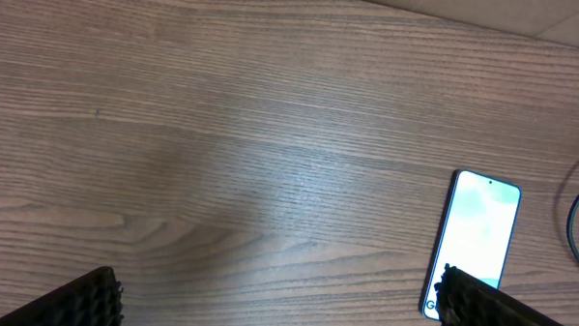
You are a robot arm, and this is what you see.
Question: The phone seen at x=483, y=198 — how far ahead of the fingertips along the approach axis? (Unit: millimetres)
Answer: 213 mm.

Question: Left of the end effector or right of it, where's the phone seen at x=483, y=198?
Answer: Right.

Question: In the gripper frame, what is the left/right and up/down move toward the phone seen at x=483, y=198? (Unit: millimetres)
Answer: 224 mm to the right / 95 mm down.

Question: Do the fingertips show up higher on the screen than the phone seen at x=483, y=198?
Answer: No.

